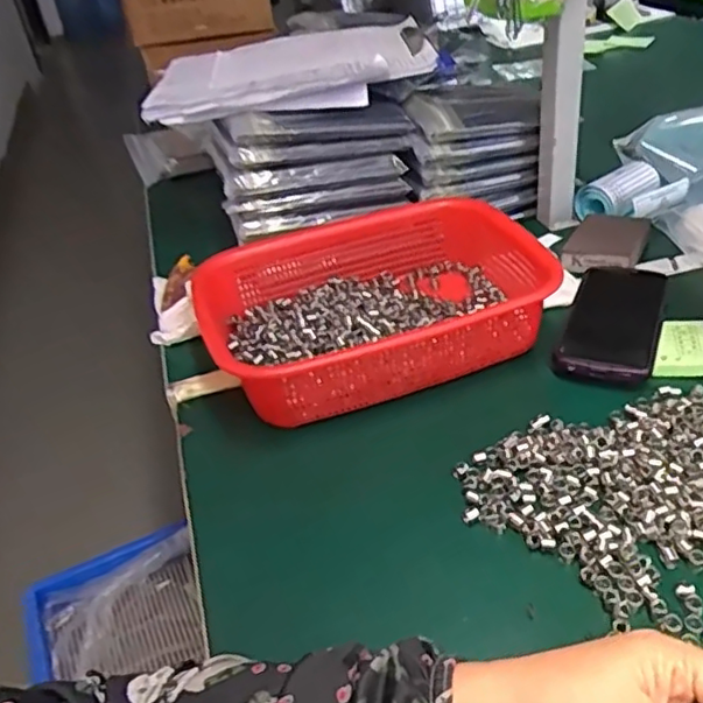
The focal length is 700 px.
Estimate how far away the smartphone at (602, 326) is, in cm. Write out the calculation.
Edges: (619, 267), (599, 382)
Actual size across the view ~ 10.2 cm
Size in the image = sqrt((619 - 599)**2 + (382 - 267)**2) = 117 px
Depth = focal length * actual size / size in the image = 700 * 10.2 / 117 = 61.0 cm
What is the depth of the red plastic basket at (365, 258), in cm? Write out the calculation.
Edges: (207, 352), (557, 258)
Actual size across the view ~ 31.7 cm
Size in the image = sqrt((557 - 207)**2 + (352 - 258)**2) = 362 px
Depth = focal length * actual size / size in the image = 700 * 31.7 / 362 = 61.3 cm
